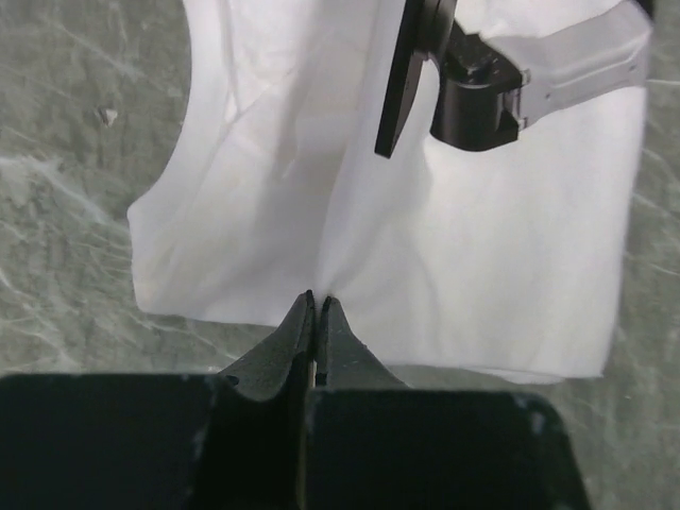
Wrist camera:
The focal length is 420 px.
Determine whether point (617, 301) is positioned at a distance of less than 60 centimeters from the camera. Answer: Yes.
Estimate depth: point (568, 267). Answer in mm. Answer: 246 millimeters.
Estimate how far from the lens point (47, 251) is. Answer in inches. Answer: 8.4 inches.
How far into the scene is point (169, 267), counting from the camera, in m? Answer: 0.218 meters.
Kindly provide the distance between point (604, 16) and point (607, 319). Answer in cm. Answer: 17.5 centimeters.
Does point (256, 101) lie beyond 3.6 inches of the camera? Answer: Yes.
